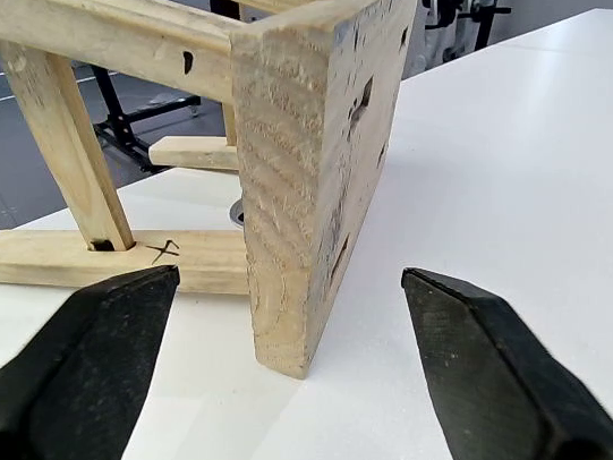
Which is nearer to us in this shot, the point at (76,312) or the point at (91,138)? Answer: The point at (76,312) is nearer.
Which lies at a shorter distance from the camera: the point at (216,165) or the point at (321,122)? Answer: The point at (321,122) is the nearer one.
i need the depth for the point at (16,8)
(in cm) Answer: It's roughly 11.2 cm from the lens.
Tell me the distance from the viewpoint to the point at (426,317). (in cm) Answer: Estimated at 8.5 cm.
